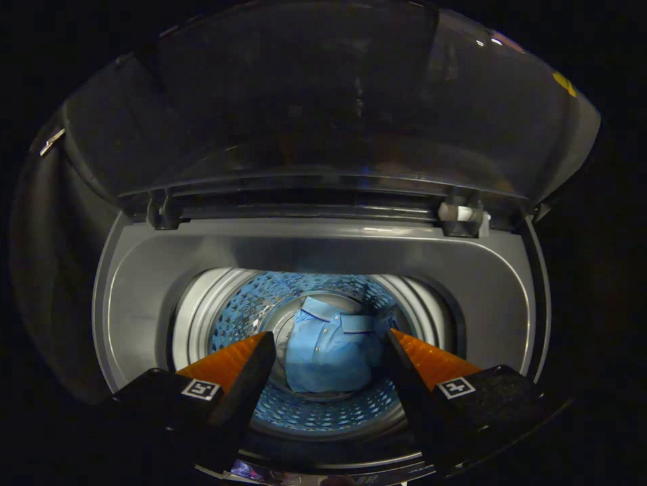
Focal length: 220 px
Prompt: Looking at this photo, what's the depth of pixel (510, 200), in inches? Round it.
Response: Roughly 4 in from the viewpoint.

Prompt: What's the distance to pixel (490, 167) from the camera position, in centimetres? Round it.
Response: Roughly 10 cm.

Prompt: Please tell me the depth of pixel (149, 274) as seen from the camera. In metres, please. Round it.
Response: About 0.17 m.

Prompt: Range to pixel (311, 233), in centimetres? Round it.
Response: I'd estimate 15 cm.

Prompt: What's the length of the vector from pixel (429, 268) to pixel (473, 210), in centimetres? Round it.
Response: 6 cm or so.

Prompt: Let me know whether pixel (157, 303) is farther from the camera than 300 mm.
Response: no

